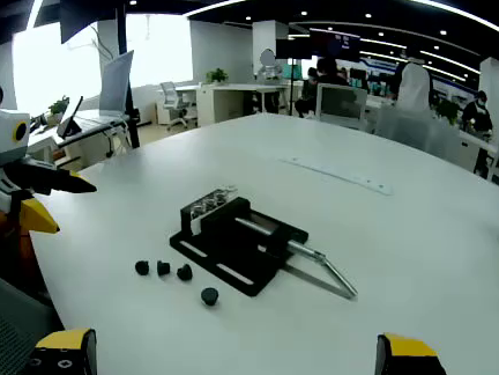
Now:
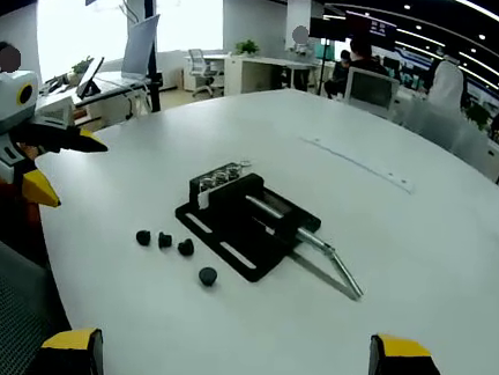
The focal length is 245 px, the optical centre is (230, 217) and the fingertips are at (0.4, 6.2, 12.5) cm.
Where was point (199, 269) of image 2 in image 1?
[200, 290]
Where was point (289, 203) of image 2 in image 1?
[275, 220]
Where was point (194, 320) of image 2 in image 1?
[200, 337]
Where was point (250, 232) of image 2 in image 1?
[243, 251]
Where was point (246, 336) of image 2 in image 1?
[252, 346]
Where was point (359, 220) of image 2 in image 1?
[344, 228]
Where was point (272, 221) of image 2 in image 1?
[262, 239]
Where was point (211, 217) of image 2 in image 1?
[204, 241]
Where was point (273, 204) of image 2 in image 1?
[261, 223]
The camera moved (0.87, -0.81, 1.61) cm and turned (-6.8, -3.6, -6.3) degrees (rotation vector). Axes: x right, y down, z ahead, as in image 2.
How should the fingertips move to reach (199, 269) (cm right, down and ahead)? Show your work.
Match in image 1: (200, 290)
Lens distortion: too large to triangulate
Estimated depth ≈ 25.6 cm
Right of the camera = (x - centre x) · depth / focal length = (199 - 230) · 25.6 / 245 = -3.2 cm
Down from the camera = (y - centre y) · depth / focal length = (269 - 217) · 25.6 / 245 = 5.4 cm
From the fingertips = (right, down, depth) - fingertips = (-3.2, 5.4, 25.6) - (0.4, 6.2, 12.5) = (-3.6, -0.8, 13.1) cm
Between the fingers? no
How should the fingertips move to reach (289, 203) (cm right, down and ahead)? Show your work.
Match in image 1: (275, 220)
Lens distortion: small
Corrected for the turn = (275, 220) rotated by (6.8, 3.6, 6.3) degrees = (292, 197)
Parallax in y = 197 - 203 = -6 px, too small to triangulate
Estimated depth ≈ 30.3 cm
Right of the camera ≈ 7.4 cm
Down from the camera ≈ -1.9 cm
From the fingertips = (right, down, depth) - fingertips = (7.4, -1.9, 30.3) - (0.4, 6.2, 12.5) = (7.0, -8.1, 17.8) cm
Between the fingers? no
